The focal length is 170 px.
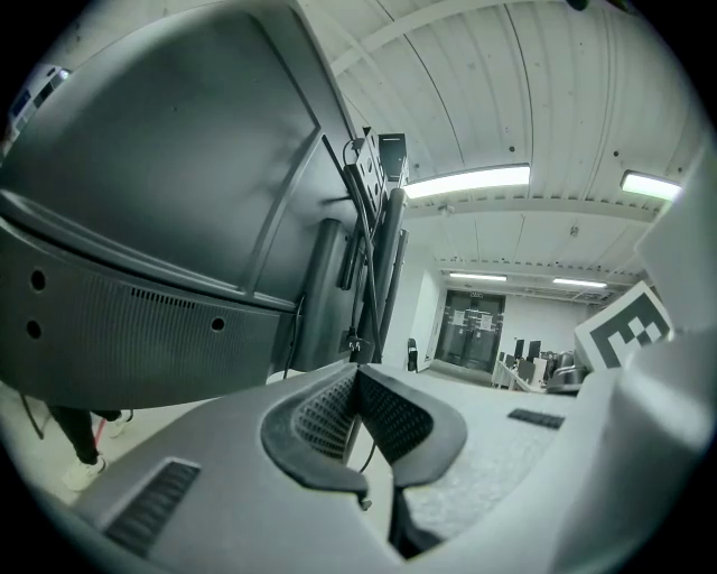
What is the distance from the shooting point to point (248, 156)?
152 mm

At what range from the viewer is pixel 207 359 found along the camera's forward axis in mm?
124

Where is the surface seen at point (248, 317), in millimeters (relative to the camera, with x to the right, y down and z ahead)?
(-121, 36, 169)

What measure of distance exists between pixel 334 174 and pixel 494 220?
2.727m

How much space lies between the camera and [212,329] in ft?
0.423

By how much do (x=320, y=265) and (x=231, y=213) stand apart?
0.188 meters

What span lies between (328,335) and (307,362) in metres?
0.079

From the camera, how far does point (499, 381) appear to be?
324.3 cm

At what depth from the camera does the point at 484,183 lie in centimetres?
113.0

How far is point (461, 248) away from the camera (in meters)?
3.060

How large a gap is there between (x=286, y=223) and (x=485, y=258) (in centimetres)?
404.3

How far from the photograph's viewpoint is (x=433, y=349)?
480.4cm

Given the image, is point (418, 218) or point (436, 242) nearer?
point (418, 218)

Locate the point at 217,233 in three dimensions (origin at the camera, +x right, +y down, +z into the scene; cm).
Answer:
(-14.6, -5.5, 14.6)

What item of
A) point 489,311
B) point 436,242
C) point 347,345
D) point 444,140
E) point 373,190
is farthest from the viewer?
point 489,311

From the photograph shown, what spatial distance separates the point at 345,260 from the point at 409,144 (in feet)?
5.901

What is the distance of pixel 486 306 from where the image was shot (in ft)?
14.271

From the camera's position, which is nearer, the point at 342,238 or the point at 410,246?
the point at 342,238

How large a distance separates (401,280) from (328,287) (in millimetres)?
3363

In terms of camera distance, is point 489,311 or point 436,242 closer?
point 436,242

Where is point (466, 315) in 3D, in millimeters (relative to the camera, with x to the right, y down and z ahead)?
(3407, 933, 4658)

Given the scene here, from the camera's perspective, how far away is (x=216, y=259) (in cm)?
14.9

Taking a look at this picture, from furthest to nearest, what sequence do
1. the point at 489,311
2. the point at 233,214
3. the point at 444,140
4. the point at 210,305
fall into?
the point at 489,311
the point at 444,140
the point at 233,214
the point at 210,305
